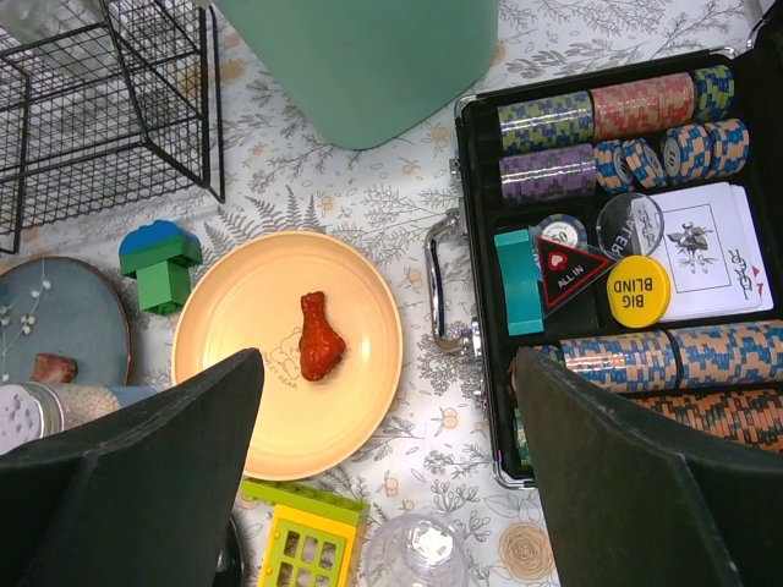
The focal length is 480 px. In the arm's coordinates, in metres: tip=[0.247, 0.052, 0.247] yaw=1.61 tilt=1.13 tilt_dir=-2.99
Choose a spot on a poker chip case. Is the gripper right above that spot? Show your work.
Poker chip case: at (482, 214)
Going straight down, the gripper lands at: (462, 394)
Offset right in the picture ≈ 0.023 m
Offset up in the picture ≈ 0.128 m
Picture right, in the arm's axes = (cos(yaw), sin(yaw)) = (cos(1.61), sin(1.61)) = (-0.039, 0.999)
Picture up, in the arm's axes = (-sin(yaw), cos(yaw)) = (-0.999, -0.039)
Move = offset right × picture right + offset up × picture up = 0.023 × (-0.039, 0.999) + 0.128 × (-0.999, -0.039) = (-0.129, 0.018) m
Goal = tip + move = (0.247, 0.052) + (-0.129, 0.018) = (0.118, 0.070) m
Length of the move = √((-0.129)² + 0.018²) = 0.130 m
Lined up (within 0.02 m)? 0.130 ≥ 0.02, so no
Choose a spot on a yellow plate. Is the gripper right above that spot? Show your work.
Yellow plate: at (311, 424)
Going straight down, the gripper lands at: (462, 394)
Offset right in the picture ≈ -0.121 m
Offset up in the picture ≈ -0.024 m
Picture right, in the arm's axes = (cos(yaw), sin(yaw)) = (cos(1.61), sin(1.61)) = (-0.039, 0.999)
Picture up, in the arm's axes = (-sin(yaw), cos(yaw)) = (-0.999, -0.039)
Move = offset right × picture right + offset up × picture up = -0.121 × (-0.039, 0.999) + (-0.024) × (-0.999, -0.039) = (0.029, -0.120) m
Goal = tip + move = (0.247, 0.052) + (0.029, -0.120) = (0.276, -0.068) m
Length of the move = √(0.029² + (-0.120)²) = 0.123 m
Lined up (within 0.02 m)? 0.123 ≥ 0.02, so no
